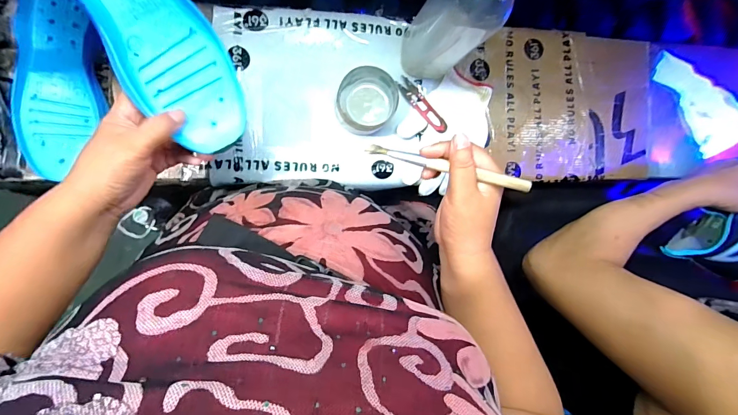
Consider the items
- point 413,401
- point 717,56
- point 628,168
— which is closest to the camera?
point 413,401

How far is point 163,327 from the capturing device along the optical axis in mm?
191

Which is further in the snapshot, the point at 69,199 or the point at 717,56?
the point at 717,56

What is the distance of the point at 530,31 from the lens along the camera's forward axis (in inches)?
22.49

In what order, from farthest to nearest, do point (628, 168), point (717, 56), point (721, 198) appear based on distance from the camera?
point (717, 56), point (628, 168), point (721, 198)

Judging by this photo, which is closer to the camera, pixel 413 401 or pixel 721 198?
pixel 413 401

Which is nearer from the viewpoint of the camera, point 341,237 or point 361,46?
point 341,237

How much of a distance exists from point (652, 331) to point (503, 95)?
37.5 centimetres

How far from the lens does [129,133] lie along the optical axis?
312mm

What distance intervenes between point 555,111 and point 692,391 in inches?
16.29

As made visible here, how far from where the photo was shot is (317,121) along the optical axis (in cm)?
51.2

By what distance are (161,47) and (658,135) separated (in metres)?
0.760

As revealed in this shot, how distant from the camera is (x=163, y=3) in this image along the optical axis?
0.313 meters

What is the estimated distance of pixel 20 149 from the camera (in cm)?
43.5

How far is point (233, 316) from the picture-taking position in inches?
8.08

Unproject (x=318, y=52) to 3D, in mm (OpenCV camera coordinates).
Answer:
(-73, -223, 508)

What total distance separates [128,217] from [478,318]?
2.649 feet

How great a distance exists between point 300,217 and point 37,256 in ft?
0.696

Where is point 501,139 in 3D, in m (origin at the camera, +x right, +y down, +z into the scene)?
(0.215, -0.111, 0.569)

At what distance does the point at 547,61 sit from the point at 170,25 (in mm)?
543

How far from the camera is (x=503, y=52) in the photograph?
56.5 centimetres

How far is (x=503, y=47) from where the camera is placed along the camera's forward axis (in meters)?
0.565

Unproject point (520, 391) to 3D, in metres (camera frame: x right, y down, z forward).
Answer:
(0.146, 0.177, 0.339)
